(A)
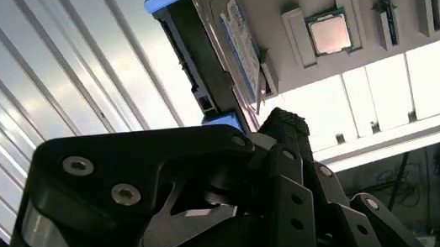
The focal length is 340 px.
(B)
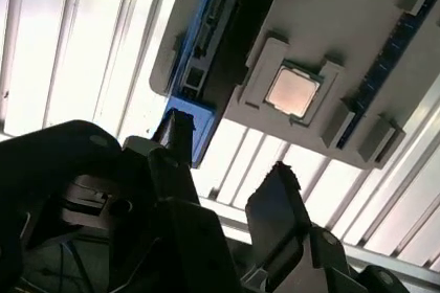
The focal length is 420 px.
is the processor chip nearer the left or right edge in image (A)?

right

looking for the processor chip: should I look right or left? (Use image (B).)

right

